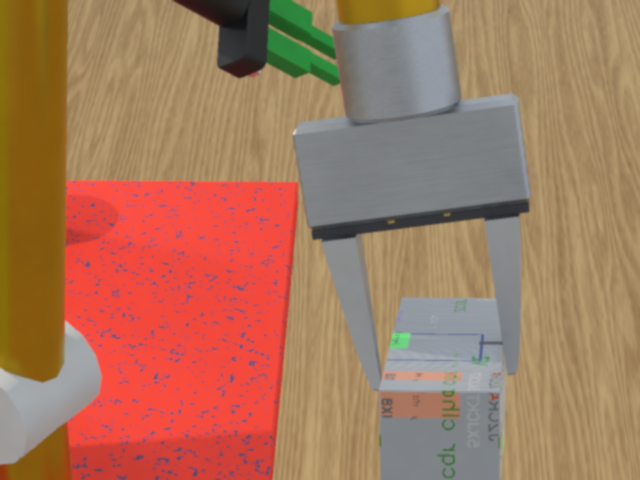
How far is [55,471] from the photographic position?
1.506 meters

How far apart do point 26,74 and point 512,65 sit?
10.534ft

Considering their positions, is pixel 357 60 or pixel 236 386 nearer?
pixel 357 60

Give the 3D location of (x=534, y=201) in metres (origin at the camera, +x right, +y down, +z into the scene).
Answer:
(0.416, -0.075, 3.933)

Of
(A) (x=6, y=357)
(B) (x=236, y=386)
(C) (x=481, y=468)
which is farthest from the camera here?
(B) (x=236, y=386)

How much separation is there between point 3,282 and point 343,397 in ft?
6.577

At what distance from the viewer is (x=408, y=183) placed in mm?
1212

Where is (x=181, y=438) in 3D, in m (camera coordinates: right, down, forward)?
(-0.119, 0.171, 1.740)

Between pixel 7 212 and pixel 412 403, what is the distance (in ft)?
1.175

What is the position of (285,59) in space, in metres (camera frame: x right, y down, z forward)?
(-0.031, -0.162, 1.823)

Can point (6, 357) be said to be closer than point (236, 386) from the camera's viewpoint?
Yes

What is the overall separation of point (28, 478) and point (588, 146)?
2759mm

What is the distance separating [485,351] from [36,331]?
0.364m

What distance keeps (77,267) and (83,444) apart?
0.958 ft

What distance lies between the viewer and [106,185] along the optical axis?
2124mm

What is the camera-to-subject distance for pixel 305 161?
1216 millimetres

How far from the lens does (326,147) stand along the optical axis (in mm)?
1212

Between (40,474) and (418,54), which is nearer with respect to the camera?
(418,54)

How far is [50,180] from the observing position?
136.6 cm

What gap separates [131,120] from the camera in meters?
4.248

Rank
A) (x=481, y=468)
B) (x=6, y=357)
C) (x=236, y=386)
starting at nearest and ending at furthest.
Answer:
(x=481, y=468)
(x=6, y=357)
(x=236, y=386)

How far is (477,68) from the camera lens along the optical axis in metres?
4.439

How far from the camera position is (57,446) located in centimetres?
149.8
